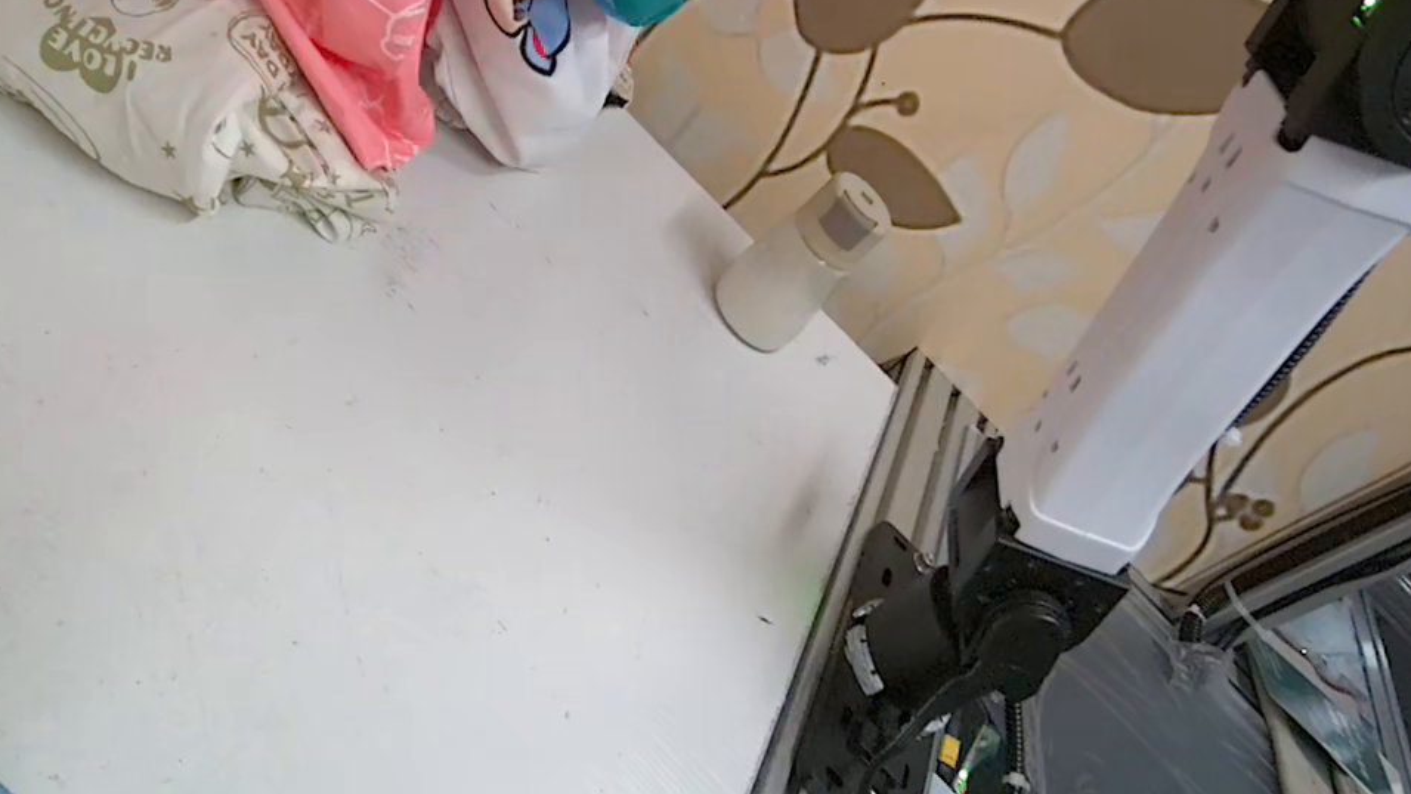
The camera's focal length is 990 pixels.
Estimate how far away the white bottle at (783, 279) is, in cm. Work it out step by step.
Physical span ≈ 12.0 cm
Opposite edges: (733, 330), (873, 189)
Span in pixels = √((873 − 733)² + (330 − 189)²) = 199 px
Distance = focal length × physical span ÷ span in pixels = 990 × 12.0 ÷ 199 = 59.7 cm
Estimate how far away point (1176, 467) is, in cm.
39.6
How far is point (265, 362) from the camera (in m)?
0.438
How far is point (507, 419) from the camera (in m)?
0.499
